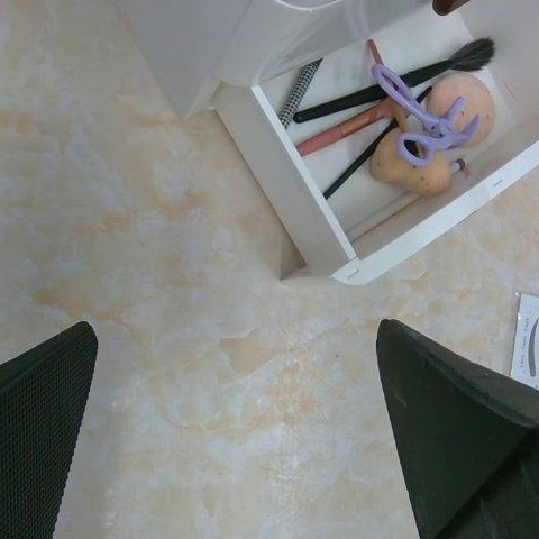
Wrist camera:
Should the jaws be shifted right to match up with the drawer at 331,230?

yes

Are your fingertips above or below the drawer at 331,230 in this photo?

below

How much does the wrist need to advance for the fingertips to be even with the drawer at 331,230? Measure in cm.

11.3 cm

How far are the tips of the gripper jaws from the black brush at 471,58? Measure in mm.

338 mm

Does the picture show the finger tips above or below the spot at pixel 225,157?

below

